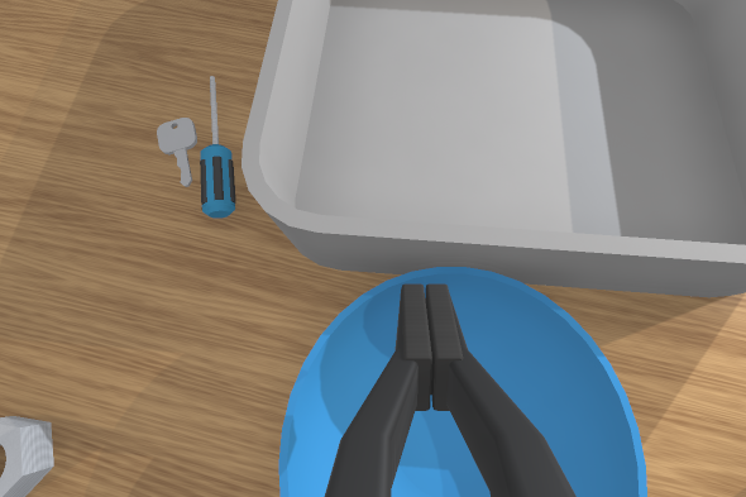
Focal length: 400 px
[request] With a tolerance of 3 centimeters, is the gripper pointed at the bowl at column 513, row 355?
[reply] No
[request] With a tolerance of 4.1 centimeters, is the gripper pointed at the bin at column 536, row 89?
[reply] No
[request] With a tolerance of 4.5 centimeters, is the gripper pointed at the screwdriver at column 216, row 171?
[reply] No
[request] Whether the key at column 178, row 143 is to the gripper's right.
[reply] No
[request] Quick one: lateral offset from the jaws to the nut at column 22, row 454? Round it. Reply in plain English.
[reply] The TCP must translate sideways to align with the nut at column 22, row 454, by 16 centimeters left.
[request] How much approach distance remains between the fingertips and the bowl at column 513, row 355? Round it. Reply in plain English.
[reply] The axial distance from the jaws to the bowl at column 513, row 355 is 3 centimeters.
